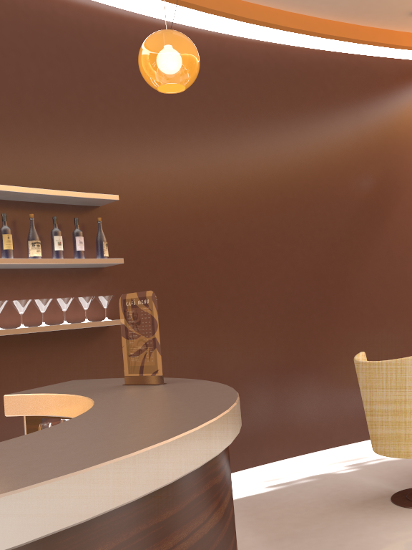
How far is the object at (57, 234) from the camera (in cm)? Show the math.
Endpoints: (55, 216), (56, 258)
True size ~ 28.2 cm
Apparent size = sqrt((56 - 55)**2 + (258 - 216)**2) = 42 px
Focal length ~ 630 px
Distance from the camera = focal length * true size / apparent size = 630 * 28.2 / 42 = 423.0 cm
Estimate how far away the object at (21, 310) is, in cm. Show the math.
Endpoints: (21, 299), (23, 328)
True size ~ 18.0 cm
Apparent size = sqrt((23 - 21)**2 + (328 - 299)**2) = 29 px
Distance from the camera = focal length * true size / apparent size = 630 * 18.0 / 29 = 391.0 cm
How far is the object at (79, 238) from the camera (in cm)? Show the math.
Endpoints: (76, 217), (79, 258)
True size ~ 28.1 cm
Apparent size = sqrt((79 - 76)**2 + (258 - 217)**2) = 41 px
Distance from the camera = focal length * true size / apparent size = 630 * 28.1 / 41 = 431.8 cm
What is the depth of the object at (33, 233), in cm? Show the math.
Endpoints: (32, 214), (35, 258)
True size ~ 28.6 cm
Apparent size = sqrt((35 - 32)**2 + (258 - 214)**2) = 44 px
Distance from the camera = focal length * true size / apparent size = 630 * 28.6 / 44 = 409.5 cm
